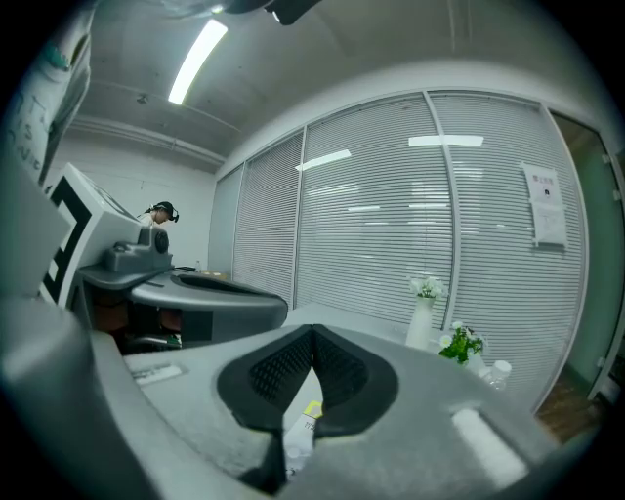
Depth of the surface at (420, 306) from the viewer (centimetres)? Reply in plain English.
The estimated depth of the surface at (420, 306) from the camera is 48.3 cm.
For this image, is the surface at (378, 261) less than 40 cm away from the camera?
No.
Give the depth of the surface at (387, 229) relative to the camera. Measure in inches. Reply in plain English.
The camera is separated from the surface at (387, 229) by 34.0 in.
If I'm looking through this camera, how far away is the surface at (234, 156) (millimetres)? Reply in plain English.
The surface at (234, 156) has a depth from the camera of 2192 mm.
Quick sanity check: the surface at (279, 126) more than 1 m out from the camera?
Yes.
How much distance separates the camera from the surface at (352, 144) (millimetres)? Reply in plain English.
The z-distance from the camera to the surface at (352, 144) is 1019 mm.
